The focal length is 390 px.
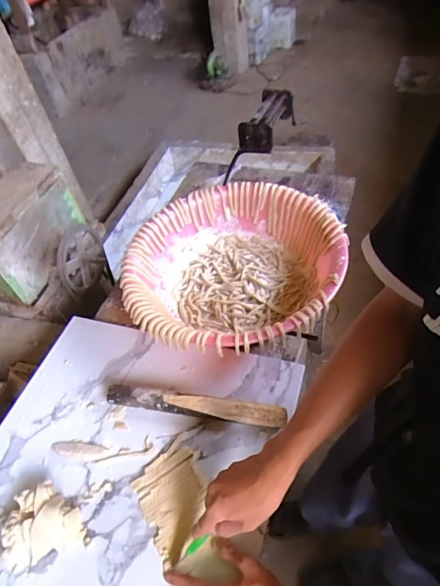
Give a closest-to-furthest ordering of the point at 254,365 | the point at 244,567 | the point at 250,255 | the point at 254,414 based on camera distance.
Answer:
the point at 244,567, the point at 254,414, the point at 254,365, the point at 250,255

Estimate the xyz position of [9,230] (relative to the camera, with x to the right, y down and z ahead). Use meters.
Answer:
(-0.541, -0.160, 1.035)

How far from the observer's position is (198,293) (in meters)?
0.823

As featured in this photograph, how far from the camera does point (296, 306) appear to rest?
30.28 inches

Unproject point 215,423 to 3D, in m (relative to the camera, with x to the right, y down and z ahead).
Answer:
(-0.007, 0.217, 0.638)

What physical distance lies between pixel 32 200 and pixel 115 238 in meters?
1.033

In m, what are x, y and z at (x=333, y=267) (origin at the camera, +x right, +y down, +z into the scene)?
(0.212, -0.047, 0.712)

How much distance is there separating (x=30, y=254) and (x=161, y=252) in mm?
480

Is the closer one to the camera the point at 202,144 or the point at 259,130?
the point at 259,130

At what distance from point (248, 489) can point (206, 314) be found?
0.398m

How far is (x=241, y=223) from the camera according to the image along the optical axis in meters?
0.902

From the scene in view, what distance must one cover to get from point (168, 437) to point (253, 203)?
0.525 m

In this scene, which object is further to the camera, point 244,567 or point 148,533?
point 148,533

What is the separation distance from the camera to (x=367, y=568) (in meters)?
0.988

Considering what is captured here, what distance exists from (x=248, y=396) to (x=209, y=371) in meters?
0.089

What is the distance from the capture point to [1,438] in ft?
2.253

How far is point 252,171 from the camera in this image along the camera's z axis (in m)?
1.097

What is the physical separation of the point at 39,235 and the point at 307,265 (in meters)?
0.785

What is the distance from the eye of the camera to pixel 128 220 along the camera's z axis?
7.101ft

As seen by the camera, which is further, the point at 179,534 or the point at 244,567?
the point at 179,534

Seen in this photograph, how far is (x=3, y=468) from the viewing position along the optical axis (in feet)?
2.146

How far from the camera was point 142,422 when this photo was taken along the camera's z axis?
2.180 ft

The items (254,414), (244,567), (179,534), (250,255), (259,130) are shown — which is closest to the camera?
(244,567)
